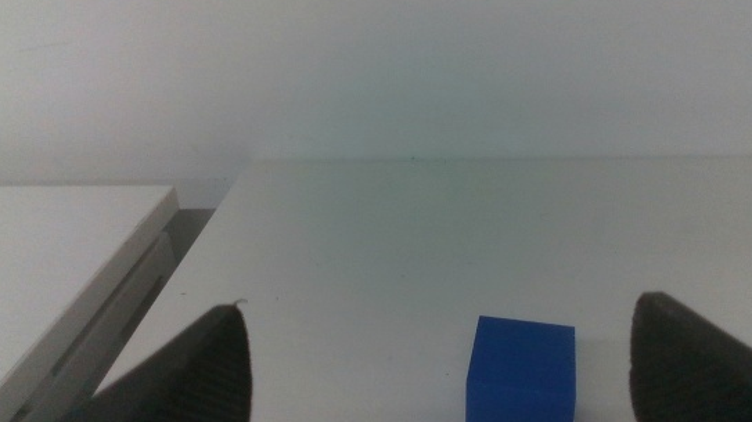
**Is the blue cube right of the gripper or left of it?**
right

**What's the along-axis gap between the gripper tips and the blue cube?**
14.7 cm

**I want to point straight at the blue cube. In my camera view, up or down?**
down

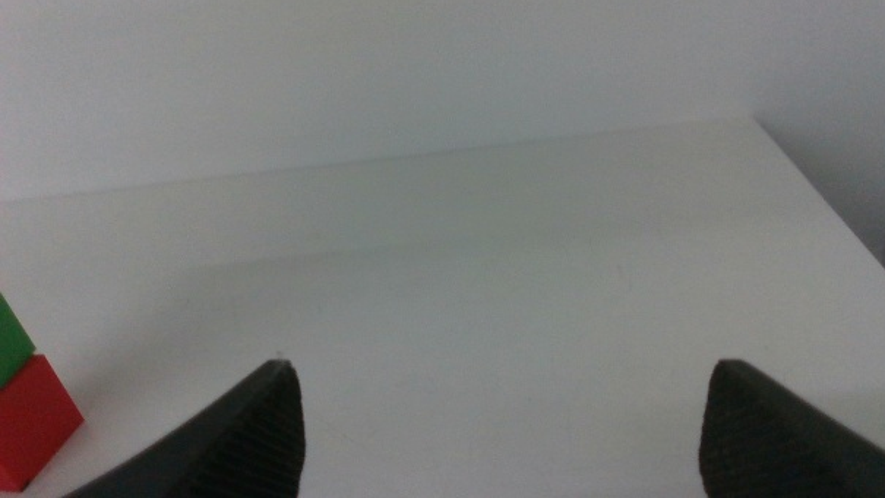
**Is the red cube at (40, 416) right of the gripper or left of it?**
left

**What's the along-axis gap between the gripper tips and the red cube at (40, 416)?**
19.3 cm

**I want to point straight at the red cube at (40, 416). In my camera view, up or down?**
down

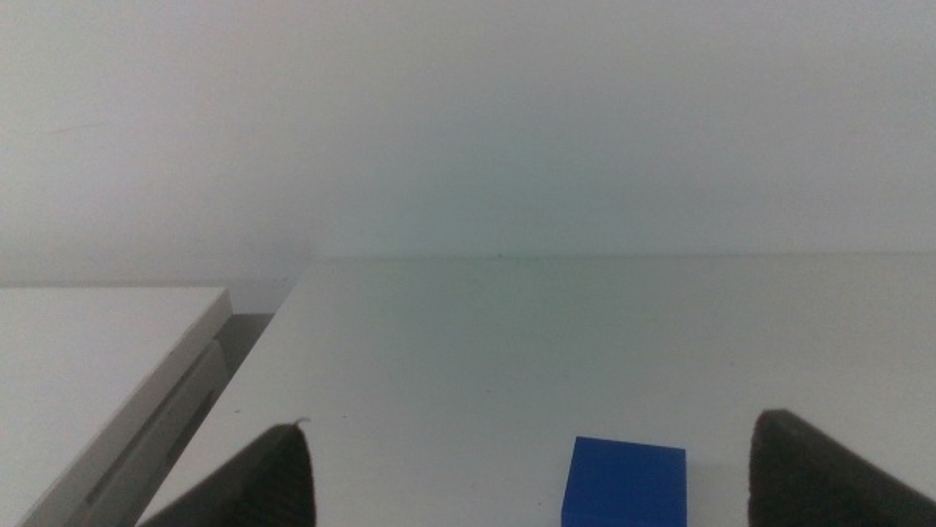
**Is the blue cube right of the gripper or left of it?**
right

**What's the along-axis gap between the gripper tips and the blue cube?**
14.7 cm

**I want to point straight at the blue cube. In my camera view, up or down?**
down

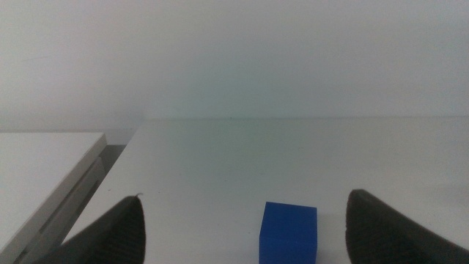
**Is the blue cube right of the gripper or left of it?**
right

**What's the along-axis gap between the gripper tips and the blue cube?**
14.7 cm

**I want to point straight at the blue cube. In my camera view, up or down?**
down

